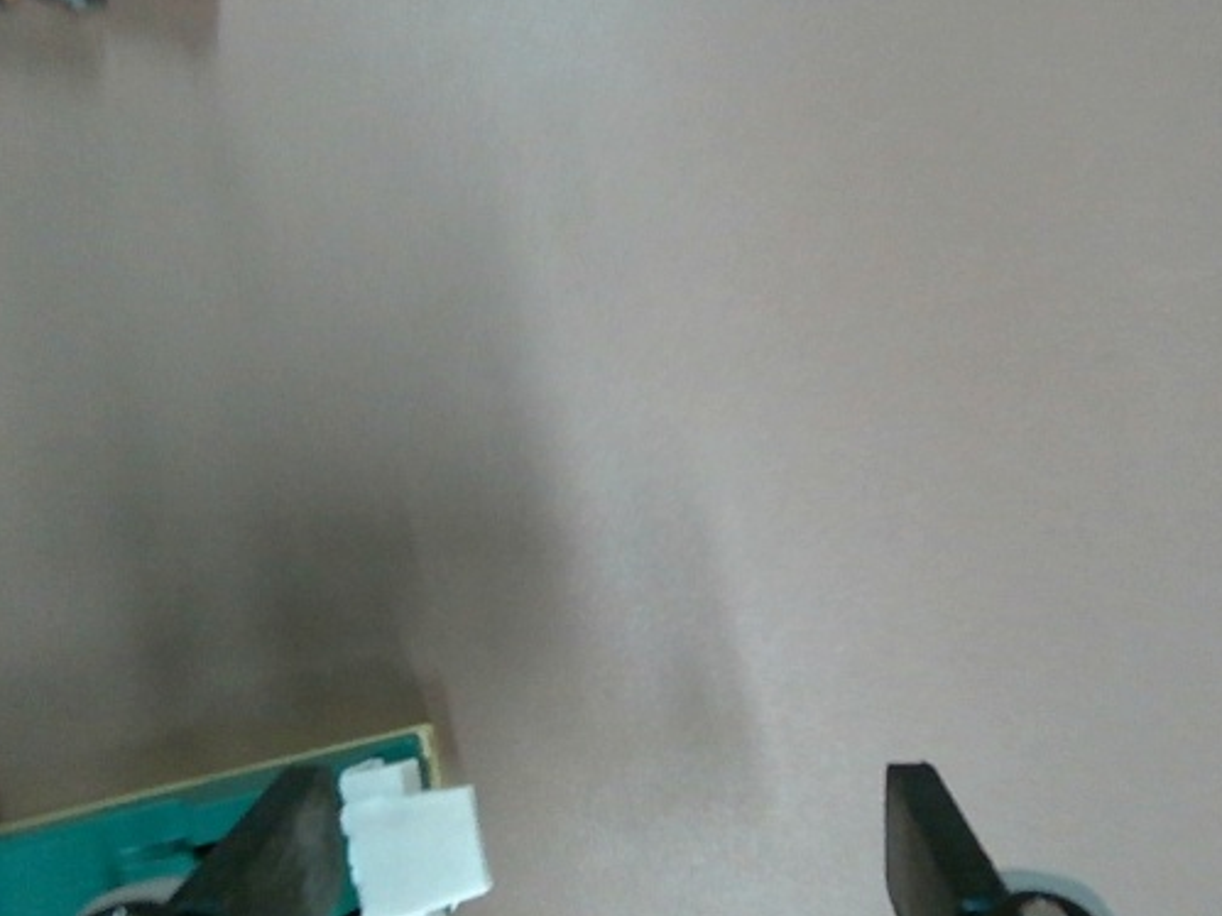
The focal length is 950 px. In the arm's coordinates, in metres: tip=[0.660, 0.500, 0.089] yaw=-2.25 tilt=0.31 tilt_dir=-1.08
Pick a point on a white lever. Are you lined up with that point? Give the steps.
White lever: pixel (415, 858)
Going straight down, the gripper lands at: (583, 732)
Gap right in the image ≈ -0.038 m
Gap up in the image ≈ -0.019 m
Image right, in the arm's axes = (cos(yaw), sin(yaw)) = (cos(-2.25), sin(-2.25)) = (-0.628, -0.778)
Image up, in the arm's axes = (-sin(yaw), cos(yaw)) = (0.778, -0.628)
Move = gap right * image right + gap up * image up = -0.038 * (-0.628, -0.778) + (-0.019) * (0.778, -0.628) = (0.009, 0.041) m
Goal = tip + move = (0.660, 0.500) + (0.009, 0.041) = (0.669, 0.541) m
Length of the move = sqrt(0.009^2 + 0.041^2) = 0.042 m
Lined up (within 0.02 m)? 0.042 >= 0.02, so no
